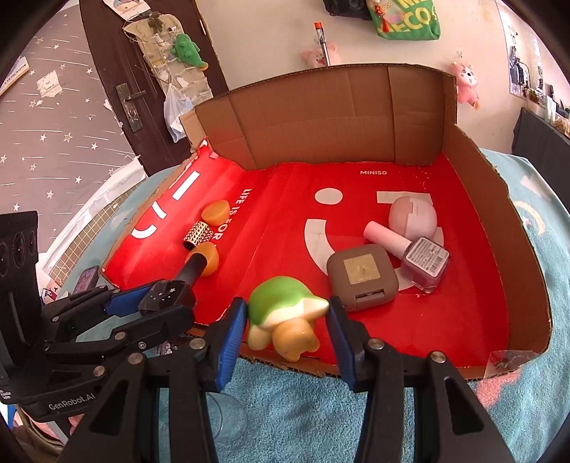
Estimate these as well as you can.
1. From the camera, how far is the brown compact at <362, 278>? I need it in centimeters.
14.2
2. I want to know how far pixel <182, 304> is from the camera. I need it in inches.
4.7
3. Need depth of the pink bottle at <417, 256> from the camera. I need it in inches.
5.5
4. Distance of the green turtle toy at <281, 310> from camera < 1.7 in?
Nope
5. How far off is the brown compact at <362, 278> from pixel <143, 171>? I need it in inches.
37.4
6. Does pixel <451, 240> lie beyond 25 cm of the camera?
Nope
